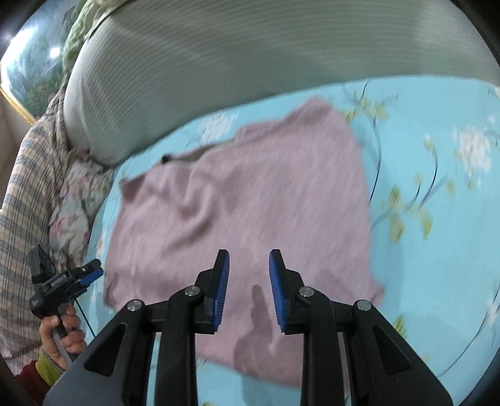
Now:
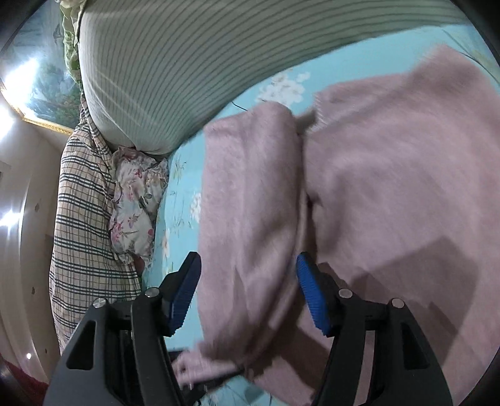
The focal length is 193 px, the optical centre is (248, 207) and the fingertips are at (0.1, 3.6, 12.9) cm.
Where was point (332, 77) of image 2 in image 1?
[252, 118]
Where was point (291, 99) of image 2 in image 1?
[222, 130]
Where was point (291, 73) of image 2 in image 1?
[227, 113]
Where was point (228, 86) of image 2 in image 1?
[182, 115]
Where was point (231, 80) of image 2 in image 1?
[185, 111]
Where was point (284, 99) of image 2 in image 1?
[217, 130]
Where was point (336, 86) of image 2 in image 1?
[251, 123]
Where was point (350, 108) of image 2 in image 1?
[250, 136]
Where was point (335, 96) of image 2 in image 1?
[247, 129]
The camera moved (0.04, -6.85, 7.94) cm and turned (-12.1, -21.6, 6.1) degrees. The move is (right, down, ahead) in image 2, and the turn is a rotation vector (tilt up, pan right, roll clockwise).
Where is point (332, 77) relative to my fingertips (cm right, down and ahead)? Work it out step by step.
Same point in image 1: (252, 118)
Lens distortion: too large to triangulate
Depth ~ 14.5 cm
Right of the camera ~ 8.3 cm
Down from the camera ~ -12.8 cm
From the fingertips = (right, down, depth) - fingertips = (8.3, -12.8, 14.5) - (0.1, 3.6, 12.9) = (8.2, -16.4, 1.6) cm
Would the fingertips close on that exact spot? no
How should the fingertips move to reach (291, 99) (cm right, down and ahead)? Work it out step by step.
Same point in image 1: (222, 130)
Lens distortion: too large to triangulate
Depth ~ 18.4 cm
Right of the camera ~ 4.8 cm
Down from the camera ~ -11.9 cm
From the fingertips = (right, down, depth) - fingertips = (4.8, -11.9, 18.4) - (0.1, 3.6, 12.9) = (4.7, -15.5, 5.5) cm
Would the fingertips close on that exact spot? no
